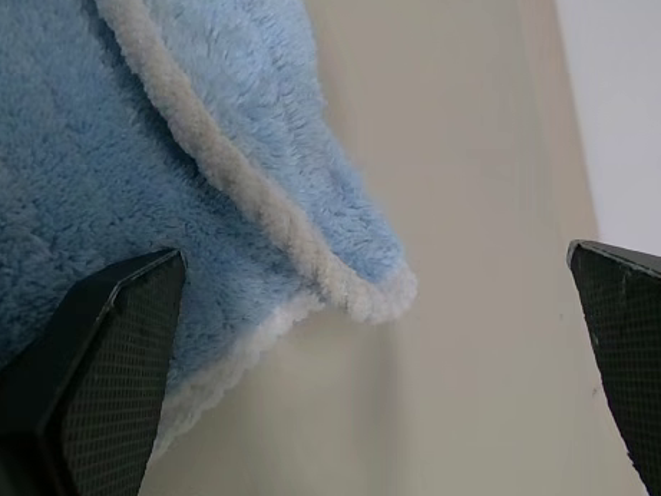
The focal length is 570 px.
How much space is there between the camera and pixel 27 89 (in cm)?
7.7

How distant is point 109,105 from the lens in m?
0.086

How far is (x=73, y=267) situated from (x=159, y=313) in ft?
0.045

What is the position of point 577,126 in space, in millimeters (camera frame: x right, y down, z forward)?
(199, -98, 454)

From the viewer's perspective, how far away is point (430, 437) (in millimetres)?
171

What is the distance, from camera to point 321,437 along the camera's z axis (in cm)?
12.7

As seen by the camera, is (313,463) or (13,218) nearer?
(13,218)

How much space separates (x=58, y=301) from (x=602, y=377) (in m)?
0.084

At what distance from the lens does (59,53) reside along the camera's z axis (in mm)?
81

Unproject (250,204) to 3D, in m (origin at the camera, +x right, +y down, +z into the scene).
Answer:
(-0.014, -0.008, 0.099)

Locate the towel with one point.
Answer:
[379,290]

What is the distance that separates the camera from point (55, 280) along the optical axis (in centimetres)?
7.7

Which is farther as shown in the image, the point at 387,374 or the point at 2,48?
the point at 387,374

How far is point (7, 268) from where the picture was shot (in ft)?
0.235

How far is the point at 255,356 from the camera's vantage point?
107 millimetres

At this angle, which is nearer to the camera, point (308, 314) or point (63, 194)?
point (63, 194)

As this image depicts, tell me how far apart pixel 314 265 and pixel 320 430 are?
1.61 inches
